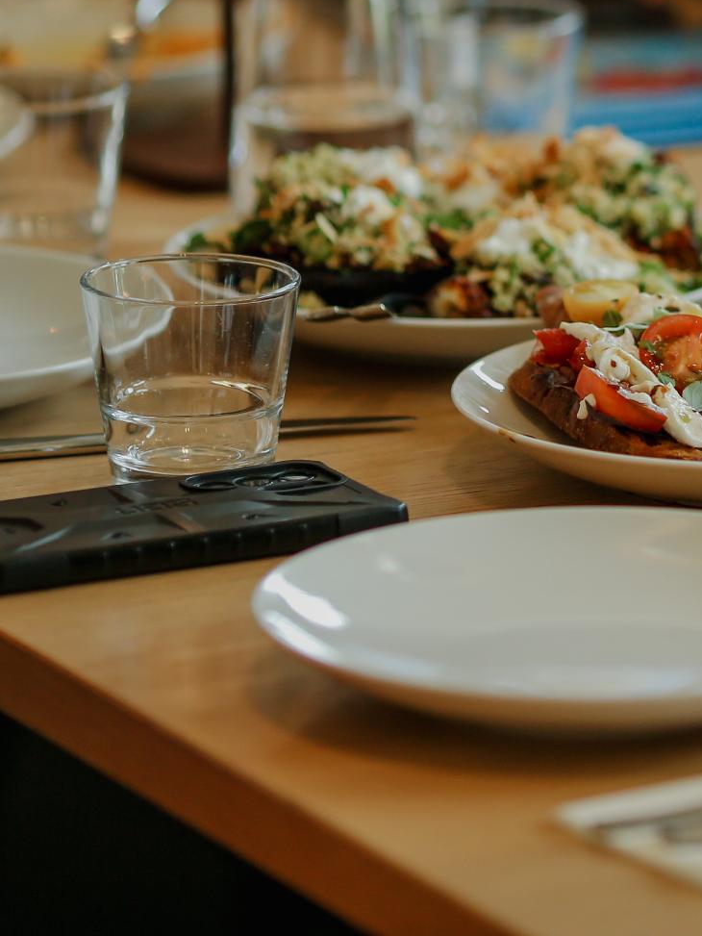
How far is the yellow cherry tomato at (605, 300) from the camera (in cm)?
203.3
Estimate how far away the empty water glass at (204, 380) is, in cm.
197.2
